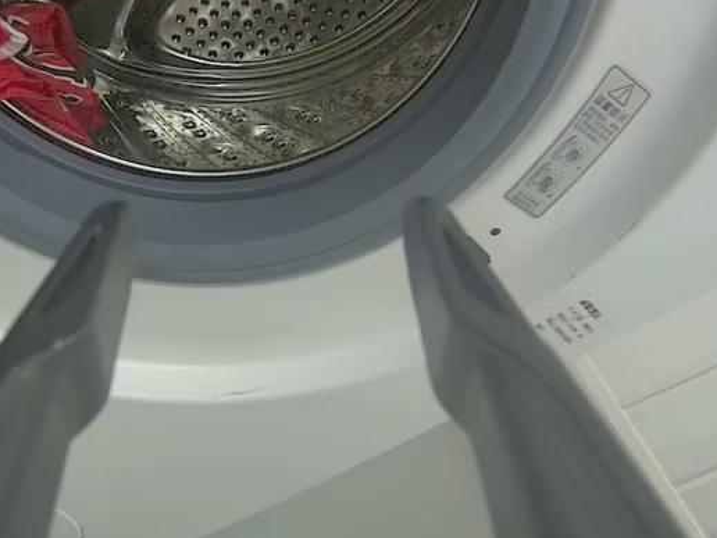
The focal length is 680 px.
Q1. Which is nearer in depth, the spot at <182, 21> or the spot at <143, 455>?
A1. The spot at <143, 455>

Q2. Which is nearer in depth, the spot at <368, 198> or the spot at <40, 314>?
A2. The spot at <40, 314>

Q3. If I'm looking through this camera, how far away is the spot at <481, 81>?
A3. 0.317 m

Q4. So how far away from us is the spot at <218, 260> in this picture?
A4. 0.361 m

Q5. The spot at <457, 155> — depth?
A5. 0.330 m

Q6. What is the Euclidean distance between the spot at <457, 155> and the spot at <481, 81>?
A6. 0.036 m

